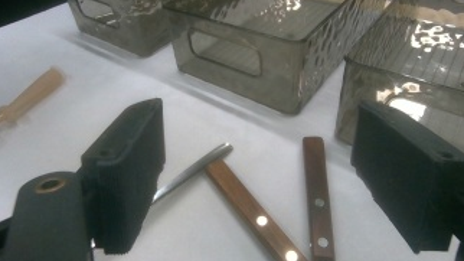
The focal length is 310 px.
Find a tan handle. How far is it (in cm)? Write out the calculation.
Position in the image: (12, 113)
Edge pixels: (0, 118), (61, 72)
Size in the image = sqrt((61 - 0)^2 + (118 - 72)^2) = 76 px
Actual size ≈ 7.7 cm
Distance from the camera = focal length * actual size / size in the image = 310 * 7.7 / 76 = 31.4 cm
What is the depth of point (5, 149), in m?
0.278
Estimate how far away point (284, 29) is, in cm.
40.8
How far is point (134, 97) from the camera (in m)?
0.322
